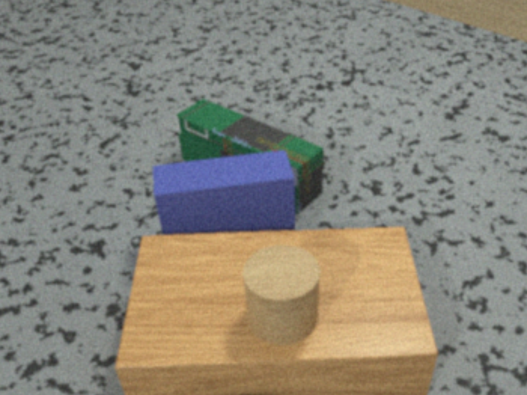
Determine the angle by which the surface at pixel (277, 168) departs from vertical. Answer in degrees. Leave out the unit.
90
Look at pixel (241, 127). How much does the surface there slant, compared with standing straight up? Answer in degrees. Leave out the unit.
90
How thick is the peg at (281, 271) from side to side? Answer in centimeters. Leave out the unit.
4
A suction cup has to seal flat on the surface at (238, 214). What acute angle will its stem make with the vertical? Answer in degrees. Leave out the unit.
90
